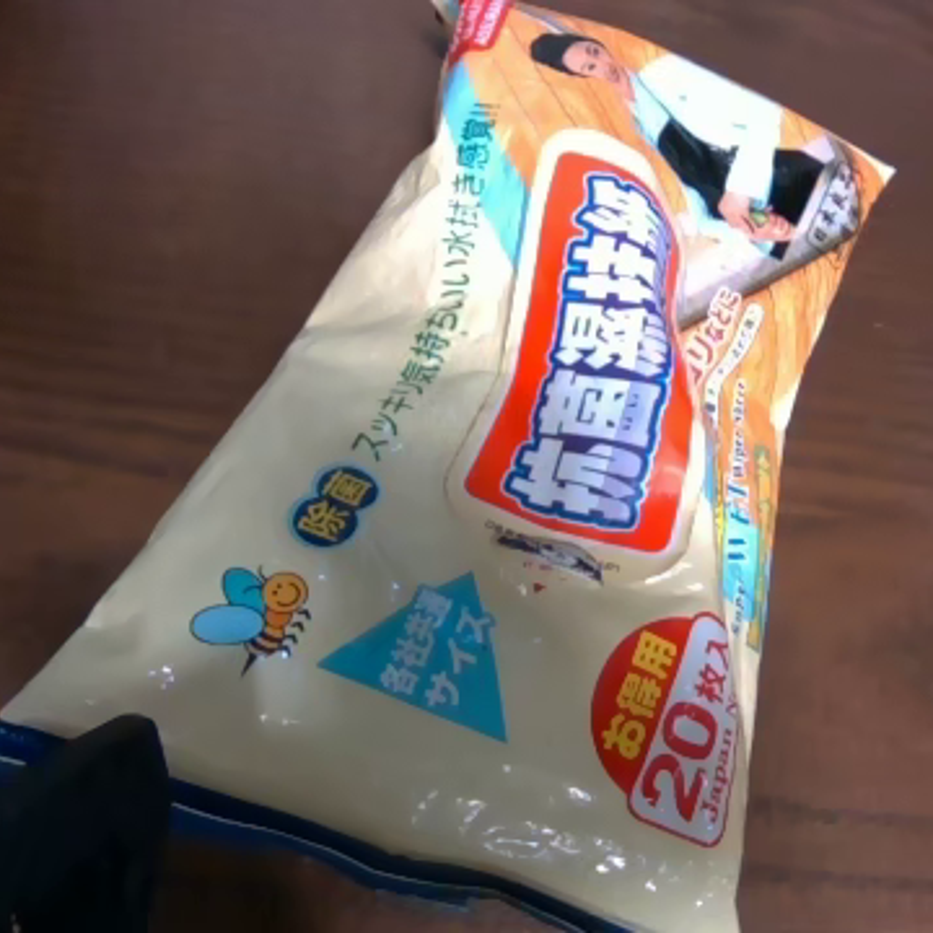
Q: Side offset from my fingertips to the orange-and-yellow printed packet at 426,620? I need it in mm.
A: Left by 24 mm.
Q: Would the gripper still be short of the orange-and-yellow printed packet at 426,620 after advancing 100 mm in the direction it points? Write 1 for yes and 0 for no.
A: 0
